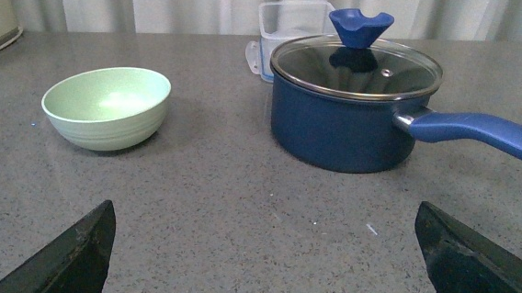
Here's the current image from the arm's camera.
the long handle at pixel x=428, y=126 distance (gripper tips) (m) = 0.251
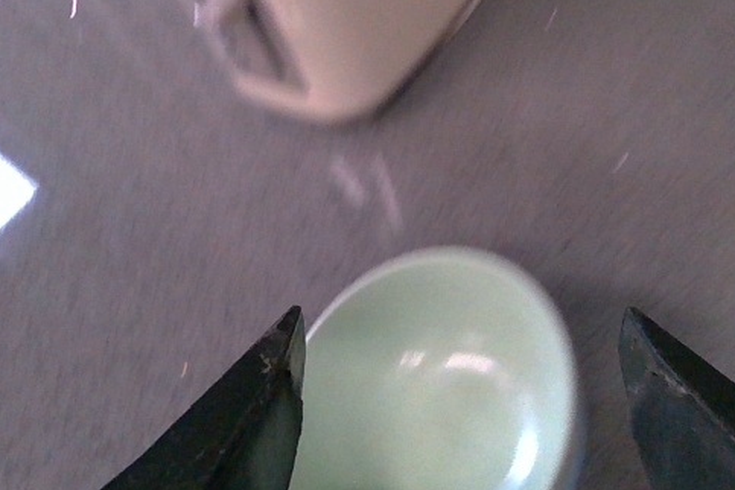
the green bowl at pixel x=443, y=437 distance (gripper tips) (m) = 0.226
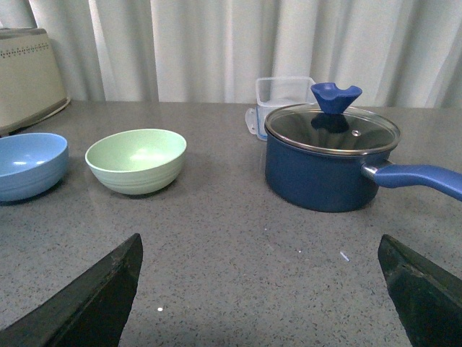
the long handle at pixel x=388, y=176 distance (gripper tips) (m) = 0.251
